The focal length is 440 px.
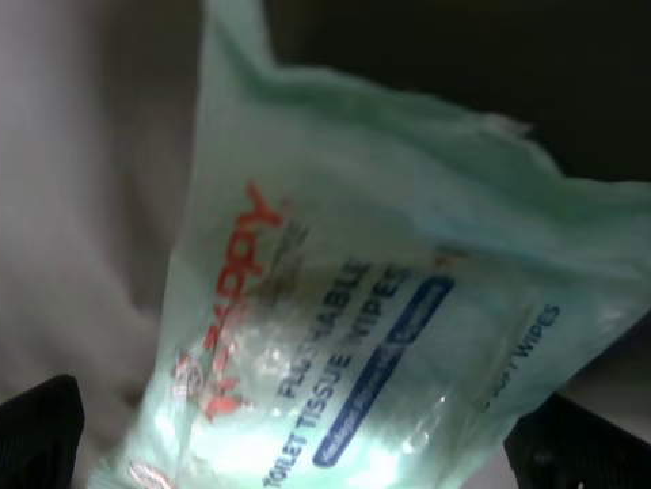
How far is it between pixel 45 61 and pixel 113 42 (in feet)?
0.059

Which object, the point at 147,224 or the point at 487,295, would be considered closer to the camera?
the point at 487,295

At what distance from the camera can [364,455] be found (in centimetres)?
8.5

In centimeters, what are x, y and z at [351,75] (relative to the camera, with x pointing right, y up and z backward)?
(0.5, 3.0, -7.9)

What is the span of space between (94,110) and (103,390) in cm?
8.4

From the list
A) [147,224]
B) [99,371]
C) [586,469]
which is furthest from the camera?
[99,371]

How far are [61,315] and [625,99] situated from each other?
0.138 meters

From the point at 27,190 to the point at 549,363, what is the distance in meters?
0.122

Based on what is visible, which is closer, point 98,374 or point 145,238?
point 145,238

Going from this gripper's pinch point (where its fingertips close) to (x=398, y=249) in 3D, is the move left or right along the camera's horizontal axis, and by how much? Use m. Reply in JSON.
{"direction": "right", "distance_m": 0.021}

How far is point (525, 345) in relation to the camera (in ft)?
0.265

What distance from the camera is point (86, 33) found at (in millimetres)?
85

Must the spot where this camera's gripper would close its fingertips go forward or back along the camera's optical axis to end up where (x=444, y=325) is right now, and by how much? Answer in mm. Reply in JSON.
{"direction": "back", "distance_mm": 17}

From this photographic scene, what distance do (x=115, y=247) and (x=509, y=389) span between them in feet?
0.303

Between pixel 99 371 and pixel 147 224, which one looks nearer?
pixel 147 224

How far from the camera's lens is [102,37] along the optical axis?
0.085 metres

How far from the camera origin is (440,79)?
0.077 m

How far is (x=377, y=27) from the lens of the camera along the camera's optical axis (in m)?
0.075

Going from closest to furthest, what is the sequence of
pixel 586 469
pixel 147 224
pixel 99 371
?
pixel 586 469 < pixel 147 224 < pixel 99 371

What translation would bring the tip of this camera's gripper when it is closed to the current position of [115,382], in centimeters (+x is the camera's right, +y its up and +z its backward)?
(-5.3, -0.7, -3.1)

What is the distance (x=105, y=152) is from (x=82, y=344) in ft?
0.199

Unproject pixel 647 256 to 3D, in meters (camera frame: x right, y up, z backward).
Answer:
(0.056, -0.002, -0.081)

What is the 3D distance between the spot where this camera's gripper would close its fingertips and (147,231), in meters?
0.050

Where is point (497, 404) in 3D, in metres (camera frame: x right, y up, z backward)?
(0.032, -0.030, -0.085)

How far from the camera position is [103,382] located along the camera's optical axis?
12.7 centimetres

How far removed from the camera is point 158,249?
104 mm

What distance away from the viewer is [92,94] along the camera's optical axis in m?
0.090
